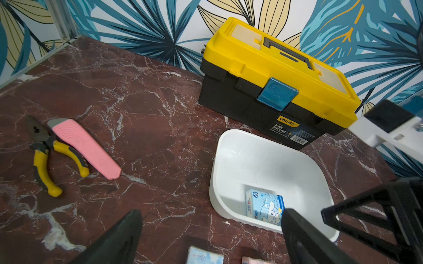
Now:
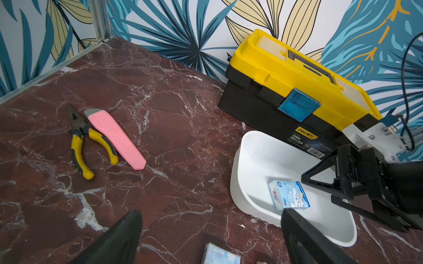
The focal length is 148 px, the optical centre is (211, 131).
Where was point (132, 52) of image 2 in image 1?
[102, 52]
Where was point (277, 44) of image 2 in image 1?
[253, 32]
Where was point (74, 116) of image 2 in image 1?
[35, 129]
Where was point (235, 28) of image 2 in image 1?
[209, 17]
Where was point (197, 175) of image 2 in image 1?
[178, 177]
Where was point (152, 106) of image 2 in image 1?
[126, 109]
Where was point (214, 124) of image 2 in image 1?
[195, 121]
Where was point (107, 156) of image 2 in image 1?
[76, 169]
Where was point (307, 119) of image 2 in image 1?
[286, 108]
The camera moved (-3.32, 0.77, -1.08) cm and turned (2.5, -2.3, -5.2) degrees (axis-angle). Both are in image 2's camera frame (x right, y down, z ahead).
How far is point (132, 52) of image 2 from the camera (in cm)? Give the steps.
Match in image 1: (102, 52)
Lens distortion: small, but non-square pixels can throw off triangulation
Depth by eye ≈ 46.1 cm
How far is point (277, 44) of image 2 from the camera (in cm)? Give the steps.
Match in image 1: (253, 32)
Lens distortion: small, but non-square pixels can throw off triangulation
Depth by eye ≈ 38.0 cm
